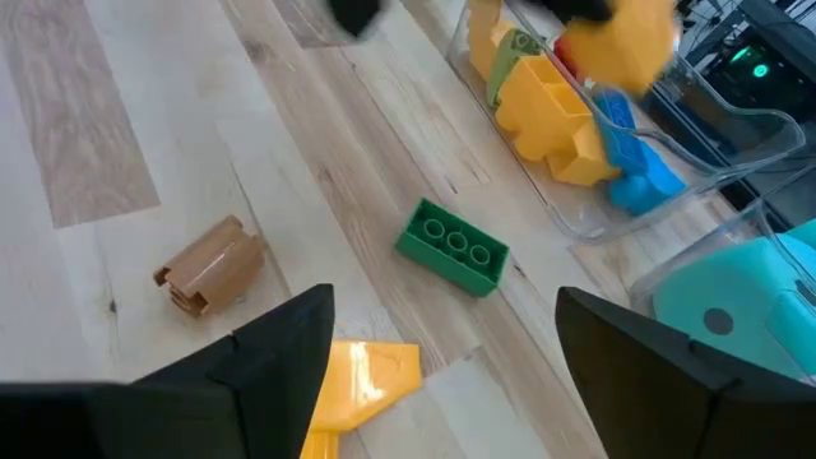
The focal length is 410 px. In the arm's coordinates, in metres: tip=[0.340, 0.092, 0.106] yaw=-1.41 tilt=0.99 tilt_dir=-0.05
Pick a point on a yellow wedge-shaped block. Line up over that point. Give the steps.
Yellow wedge-shaped block: at (372, 371)
Spot straight below the gripper: (369, 383)
Offset right in the image ~ 0.001 m
Offset up in the image ~ 0.006 m
Image right, in the arm's axes = (cos(yaw), sin(yaw)) = (cos(-1.41), sin(-1.41)) = (0.160, -0.987)
Image up, in the arm's axes = (-sin(yaw), cos(yaw)) = (0.987, 0.160)
Move = offset right * image right + offset up * image up = 0.001 * (0.160, -0.987) + 0.006 * (0.987, 0.160) = (0.006, 0.000) m
Goal = tip + move = (0.340, 0.092) + (0.006, 0.000) = (0.346, 0.092) m
Distance to move = sqrt(0.006**2 + 0.000**2) = 0.006 m
Already lined up (within 0.02 m)? 0.006 < 0.02, so yes
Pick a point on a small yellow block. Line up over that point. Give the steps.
Small yellow block: at (327, 439)
Spot straight below the gripper: (369, 383)
Offset right in the image ~ -0.016 m
Offset up in the image ~ -0.022 m
Image right, in the arm's axes = (cos(yaw), sin(yaw)) = (cos(-1.41), sin(-1.41)) = (0.160, -0.987)
Image up, in the arm's axes = (-sin(yaw), cos(yaw)) = (0.987, 0.160)
Move = offset right * image right + offset up * image up = -0.016 * (0.160, -0.987) + (-0.022) * (0.987, 0.160) = (-0.024, 0.012) m
Goal = tip + move = (0.340, 0.092) + (-0.024, 0.012) = (0.316, 0.104) m
Distance to move = sqrt((-0.024)**2 + 0.012**2) = 0.027 m
Already lined up (within 0.02 m)? 0.027 >= 0.02, so no
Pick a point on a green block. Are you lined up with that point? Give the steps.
Green block: at (443, 242)
Spot straight below the gripper: (369, 383)
Offset right in the image ~ 0.044 m
Offset up in the image ~ 0.092 m
Image right, in the arm's axes = (cos(yaw), sin(yaw)) = (cos(-1.41), sin(-1.41)) = (0.160, -0.987)
Image up, in the arm's axes = (-sin(yaw), cos(yaw)) = (0.987, 0.160)
Move = offset right * image right + offset up * image up = 0.044 * (0.160, -0.987) + 0.092 * (0.987, 0.160) = (0.098, -0.029) m
Goal = tip + move = (0.340, 0.092) + (0.098, -0.029) = (0.438, 0.063) m
Distance to move = sqrt(0.098**2 + (-0.029)**2) = 0.102 m
Lined up (within 0.02 m)? 0.102 >= 0.02, so no
